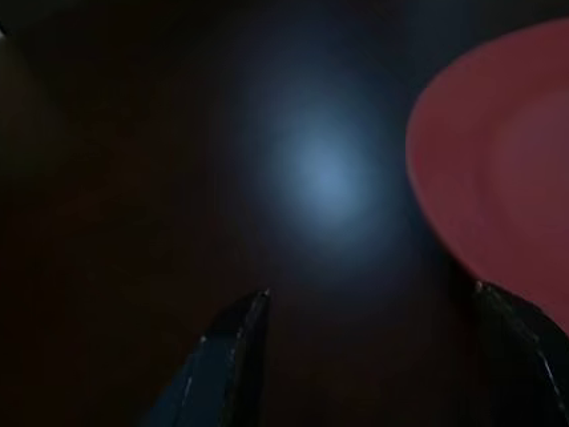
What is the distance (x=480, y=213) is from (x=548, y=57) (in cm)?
10.1

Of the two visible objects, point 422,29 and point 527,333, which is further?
point 422,29

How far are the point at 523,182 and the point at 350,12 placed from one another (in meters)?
0.198

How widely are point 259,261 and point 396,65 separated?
0.468ft

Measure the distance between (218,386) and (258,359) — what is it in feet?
0.066

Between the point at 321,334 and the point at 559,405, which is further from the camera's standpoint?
the point at 321,334

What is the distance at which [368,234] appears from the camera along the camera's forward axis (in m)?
0.216

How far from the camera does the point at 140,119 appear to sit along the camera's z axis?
0.337 meters

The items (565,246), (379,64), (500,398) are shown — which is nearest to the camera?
(500,398)

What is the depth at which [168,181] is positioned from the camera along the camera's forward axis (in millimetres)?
283

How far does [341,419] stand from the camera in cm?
16.4

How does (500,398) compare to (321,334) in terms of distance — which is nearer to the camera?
(500,398)

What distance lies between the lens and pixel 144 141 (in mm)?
317

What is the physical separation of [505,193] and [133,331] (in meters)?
0.155

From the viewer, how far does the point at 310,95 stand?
11.79 inches

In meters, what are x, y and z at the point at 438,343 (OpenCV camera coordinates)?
(0.051, 0.043, 0.174)

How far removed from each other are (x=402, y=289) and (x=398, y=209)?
4.1 centimetres

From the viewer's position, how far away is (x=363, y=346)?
181 millimetres

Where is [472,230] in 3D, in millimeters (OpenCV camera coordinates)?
(63, 6, 178)

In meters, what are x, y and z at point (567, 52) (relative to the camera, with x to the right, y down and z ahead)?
(0.129, -0.073, 0.240)

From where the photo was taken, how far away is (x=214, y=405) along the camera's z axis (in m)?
0.072

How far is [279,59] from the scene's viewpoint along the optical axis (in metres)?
0.339

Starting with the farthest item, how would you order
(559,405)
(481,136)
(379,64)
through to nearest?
(379,64)
(481,136)
(559,405)
